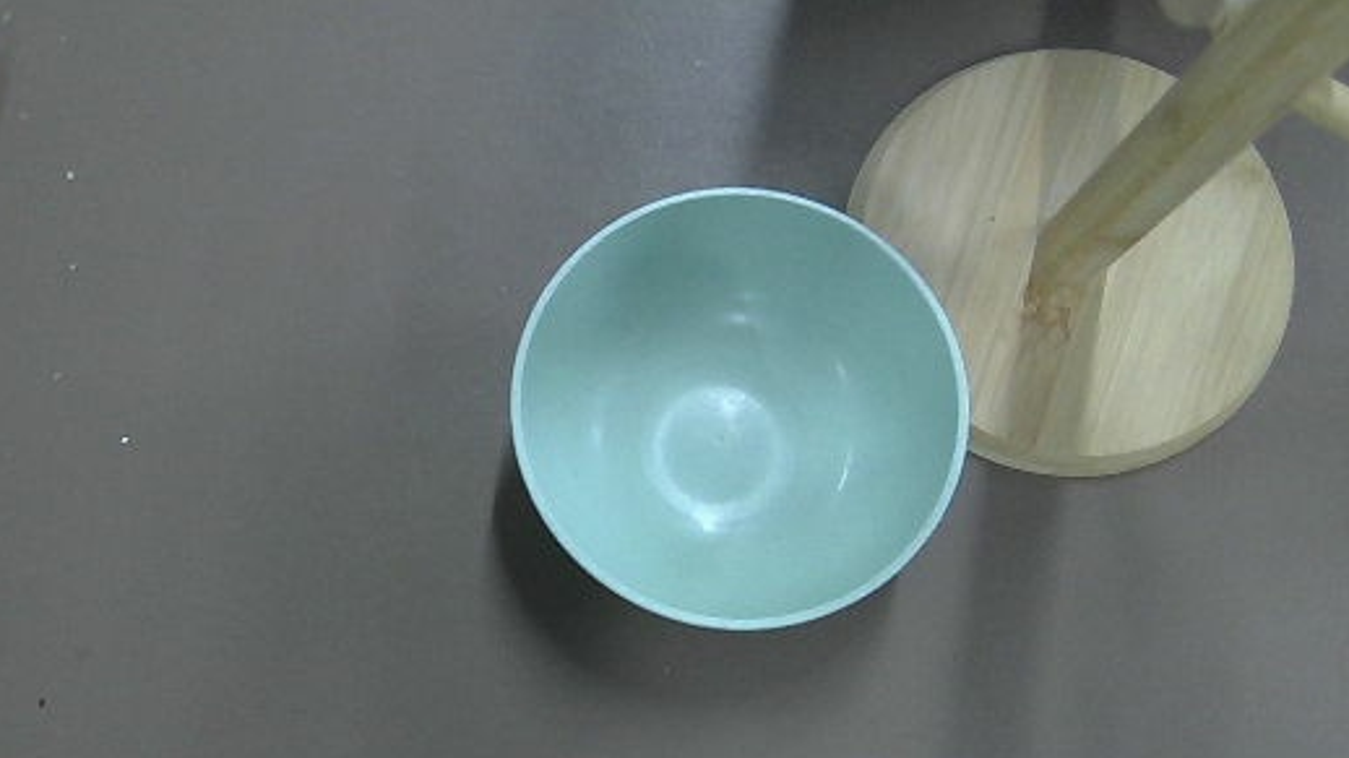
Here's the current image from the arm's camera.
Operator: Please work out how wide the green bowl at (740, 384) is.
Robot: ~13.4 cm
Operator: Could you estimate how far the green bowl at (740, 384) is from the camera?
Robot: ~40.6 cm
